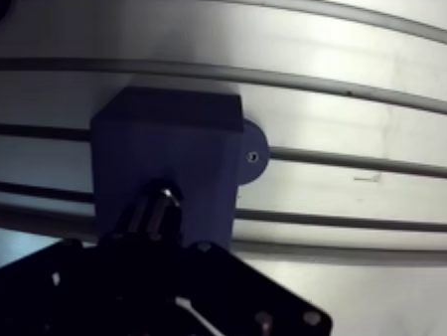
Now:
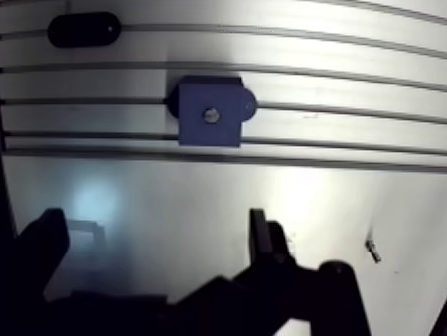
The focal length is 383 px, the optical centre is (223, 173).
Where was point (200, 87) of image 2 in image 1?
[139, 129]
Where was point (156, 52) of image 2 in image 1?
[77, 40]
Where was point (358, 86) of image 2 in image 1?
out of view
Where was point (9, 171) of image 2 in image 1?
out of view
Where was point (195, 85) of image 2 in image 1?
[128, 124]
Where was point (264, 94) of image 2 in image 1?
[283, 133]
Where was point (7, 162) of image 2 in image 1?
out of view
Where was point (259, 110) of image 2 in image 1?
[272, 163]
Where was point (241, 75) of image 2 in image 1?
[240, 91]
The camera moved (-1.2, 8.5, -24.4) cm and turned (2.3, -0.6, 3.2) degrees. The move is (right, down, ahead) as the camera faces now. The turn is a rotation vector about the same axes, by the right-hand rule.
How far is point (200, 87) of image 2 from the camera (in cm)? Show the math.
Same point in image 1: (139, 129)
Lens distortion: small
Without the rotation = (139, 129) rotated by (-2.3, 0.6, -3.2) degrees = (142, 149)
Disparity in y = 149 − 87 = 62 px
Pixels from centre = 149 − 173 = -24 px
Depth = (focal length × move down − pixels from centre × move ahead) ÷ disparity = (383 × 8.5 − (-24) × (-24.4)) ÷ 62 = (3255.5 − 585.6) ÷ 62 = 2669.9 ÷ 62 = 43.1 cm
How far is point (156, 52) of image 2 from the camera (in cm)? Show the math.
Same point in image 1: (77, 40)
Lens distortion: too large to triangulate
Depth by eye ≈ 47.2 cm
